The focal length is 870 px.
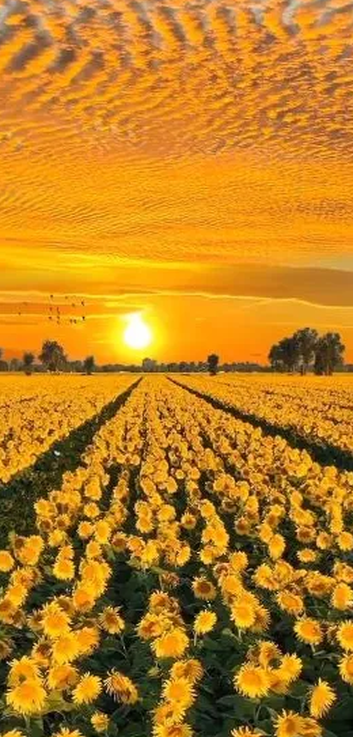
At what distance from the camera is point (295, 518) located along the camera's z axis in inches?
397

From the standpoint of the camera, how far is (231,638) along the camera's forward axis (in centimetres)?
621

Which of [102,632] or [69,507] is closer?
[102,632]

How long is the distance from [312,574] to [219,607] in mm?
835

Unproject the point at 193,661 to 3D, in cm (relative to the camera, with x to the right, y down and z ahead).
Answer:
(11, 181, 526)

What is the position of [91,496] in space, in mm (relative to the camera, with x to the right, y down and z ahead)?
(-1255, 1903, 12716)

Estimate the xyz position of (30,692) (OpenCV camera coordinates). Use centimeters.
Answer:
(-81, 180, 469)

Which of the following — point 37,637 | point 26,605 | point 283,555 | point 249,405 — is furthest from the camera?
point 249,405

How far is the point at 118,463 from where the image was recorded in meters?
18.1

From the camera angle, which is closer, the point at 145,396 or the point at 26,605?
the point at 26,605

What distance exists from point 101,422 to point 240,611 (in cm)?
2910

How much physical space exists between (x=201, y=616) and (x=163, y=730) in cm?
176

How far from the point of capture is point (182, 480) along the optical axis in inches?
687

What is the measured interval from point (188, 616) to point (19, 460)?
10.1m

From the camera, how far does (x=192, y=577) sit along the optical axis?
932 centimetres

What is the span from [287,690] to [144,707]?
88 cm

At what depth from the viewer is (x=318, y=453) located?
78.8 feet

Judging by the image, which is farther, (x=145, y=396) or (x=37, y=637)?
(x=145, y=396)

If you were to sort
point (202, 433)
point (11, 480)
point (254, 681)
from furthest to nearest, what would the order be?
point (202, 433) > point (11, 480) > point (254, 681)

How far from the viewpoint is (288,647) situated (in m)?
6.57

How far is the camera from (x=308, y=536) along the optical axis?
32.2 feet

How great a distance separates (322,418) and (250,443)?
9.98 metres

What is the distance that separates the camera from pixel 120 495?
12681 millimetres
